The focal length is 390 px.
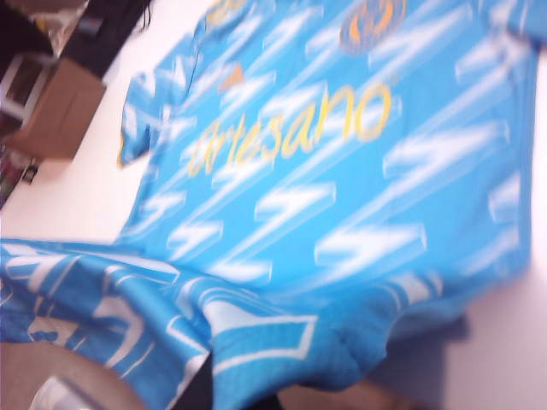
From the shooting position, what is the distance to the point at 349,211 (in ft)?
1.074

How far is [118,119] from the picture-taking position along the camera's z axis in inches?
27.82

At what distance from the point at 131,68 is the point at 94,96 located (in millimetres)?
107

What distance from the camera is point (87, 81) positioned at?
787 millimetres

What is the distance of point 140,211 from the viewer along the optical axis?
1.709ft

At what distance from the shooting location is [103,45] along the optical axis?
870 millimetres

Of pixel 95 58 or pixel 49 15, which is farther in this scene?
pixel 49 15

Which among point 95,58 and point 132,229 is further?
point 95,58

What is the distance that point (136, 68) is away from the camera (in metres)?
0.745

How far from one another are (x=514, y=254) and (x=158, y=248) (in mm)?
366

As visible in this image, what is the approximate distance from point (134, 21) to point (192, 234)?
634 millimetres

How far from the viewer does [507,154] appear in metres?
0.271

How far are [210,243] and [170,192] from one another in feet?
0.407

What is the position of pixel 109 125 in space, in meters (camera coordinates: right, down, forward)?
(-0.312, -0.145, 0.722)

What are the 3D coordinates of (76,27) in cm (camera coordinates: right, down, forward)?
(-52.3, -45.6, 101.0)

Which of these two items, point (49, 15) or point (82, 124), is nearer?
point (82, 124)

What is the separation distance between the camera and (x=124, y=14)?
85.9cm
